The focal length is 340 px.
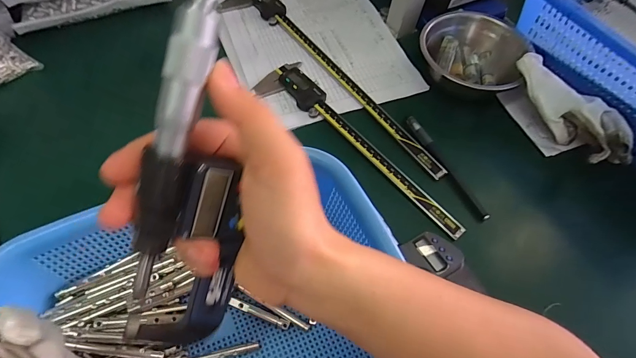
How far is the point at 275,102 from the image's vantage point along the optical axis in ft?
1.336

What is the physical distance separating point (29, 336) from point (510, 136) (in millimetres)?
487

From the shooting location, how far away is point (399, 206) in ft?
1.176

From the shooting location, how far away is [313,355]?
0.276 metres

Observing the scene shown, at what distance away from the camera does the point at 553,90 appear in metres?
0.367

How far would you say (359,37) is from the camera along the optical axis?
1.531 feet

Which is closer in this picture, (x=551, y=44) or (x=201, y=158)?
(x=201, y=158)

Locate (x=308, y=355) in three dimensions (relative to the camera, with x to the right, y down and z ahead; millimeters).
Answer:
(-8, 144, 276)

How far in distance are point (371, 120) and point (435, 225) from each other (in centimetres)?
13.9

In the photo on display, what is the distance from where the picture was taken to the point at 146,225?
0.154 metres

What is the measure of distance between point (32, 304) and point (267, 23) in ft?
1.339

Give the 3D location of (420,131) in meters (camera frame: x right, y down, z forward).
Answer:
(0.115, -0.053, 0.390)

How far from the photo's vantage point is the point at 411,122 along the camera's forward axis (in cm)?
39.8

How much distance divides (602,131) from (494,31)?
0.156 m

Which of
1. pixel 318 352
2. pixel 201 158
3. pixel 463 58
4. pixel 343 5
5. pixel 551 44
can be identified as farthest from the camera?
pixel 343 5

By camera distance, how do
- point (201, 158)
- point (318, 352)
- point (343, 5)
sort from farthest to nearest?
point (343, 5), point (318, 352), point (201, 158)

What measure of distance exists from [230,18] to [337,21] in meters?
0.148

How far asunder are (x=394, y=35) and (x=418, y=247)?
30.5 cm

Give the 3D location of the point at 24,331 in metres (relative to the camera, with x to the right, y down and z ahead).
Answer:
(-0.140, 0.073, 0.157)

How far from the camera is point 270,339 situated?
0.281m

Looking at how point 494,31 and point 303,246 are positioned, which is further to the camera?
point 494,31

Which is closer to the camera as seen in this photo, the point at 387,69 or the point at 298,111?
the point at 298,111

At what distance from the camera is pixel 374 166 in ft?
1.231
